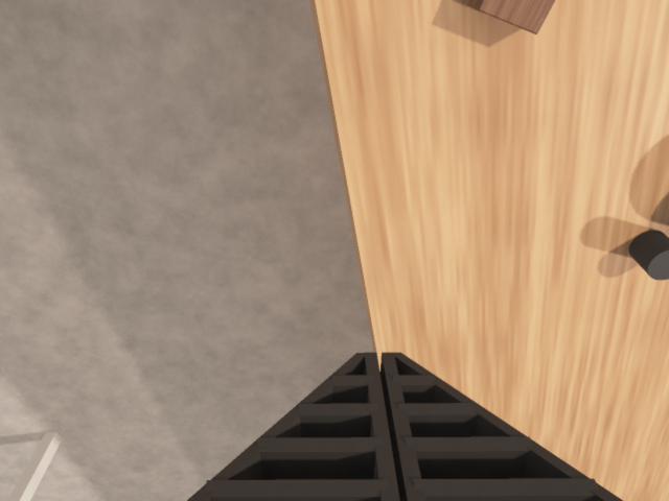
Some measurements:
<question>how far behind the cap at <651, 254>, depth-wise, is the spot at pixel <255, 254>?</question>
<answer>roughly 763mm</answer>
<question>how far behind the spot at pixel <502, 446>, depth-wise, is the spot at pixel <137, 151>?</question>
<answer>roughly 796mm</answer>
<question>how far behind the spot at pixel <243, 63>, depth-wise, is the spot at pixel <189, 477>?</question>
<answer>roughly 638mm</answer>
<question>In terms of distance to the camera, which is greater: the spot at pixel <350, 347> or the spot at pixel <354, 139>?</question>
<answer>the spot at pixel <350, 347></answer>
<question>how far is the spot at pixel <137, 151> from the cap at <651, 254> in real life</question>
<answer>roughly 837mm</answer>
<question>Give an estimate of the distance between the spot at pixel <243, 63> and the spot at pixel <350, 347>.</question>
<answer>roughly 671mm</answer>
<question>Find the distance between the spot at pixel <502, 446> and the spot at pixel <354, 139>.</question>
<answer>roughly 165mm</answer>
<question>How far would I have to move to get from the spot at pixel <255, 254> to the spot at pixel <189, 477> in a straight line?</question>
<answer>roughly 834mm</answer>
